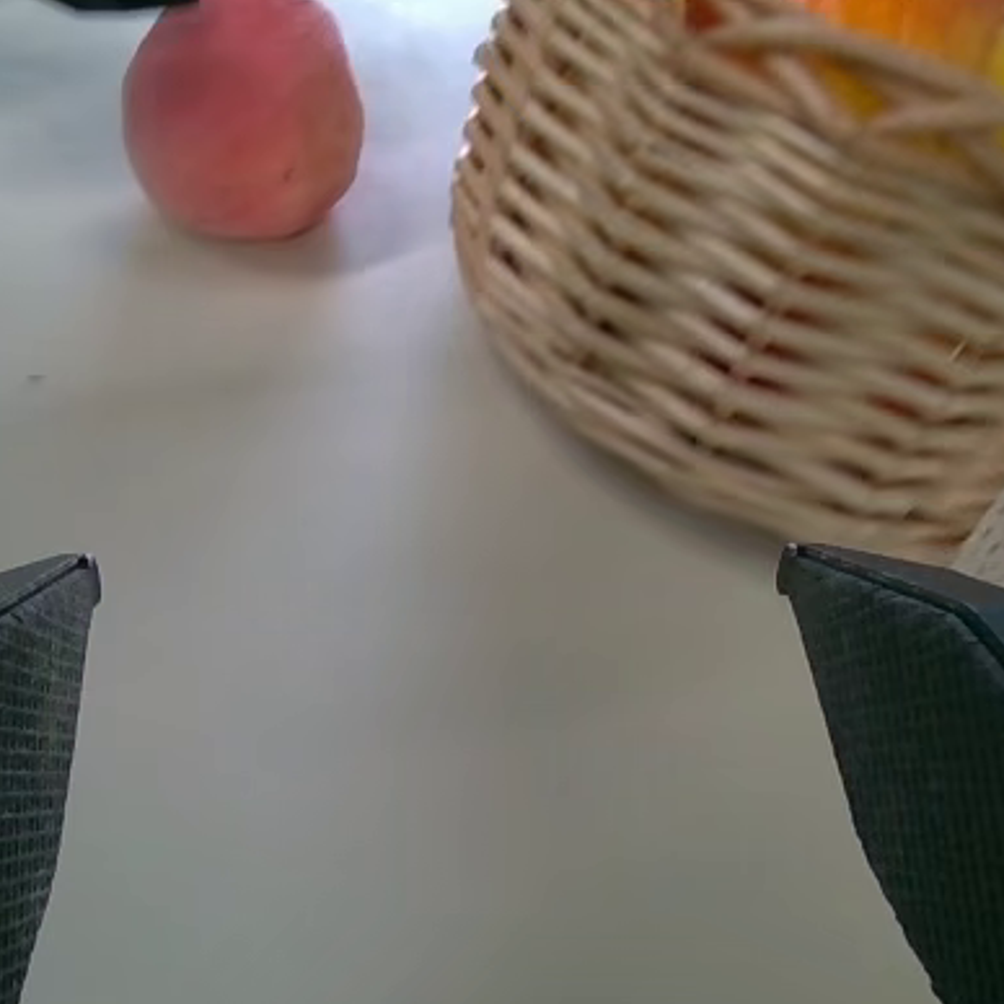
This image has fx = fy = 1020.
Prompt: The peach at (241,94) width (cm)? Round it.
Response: 6 centimetres wide.

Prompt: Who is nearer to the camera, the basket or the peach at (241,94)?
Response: It looks like the basket is nearer.

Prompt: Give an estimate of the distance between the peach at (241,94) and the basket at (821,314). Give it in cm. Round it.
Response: ~15 centimetres

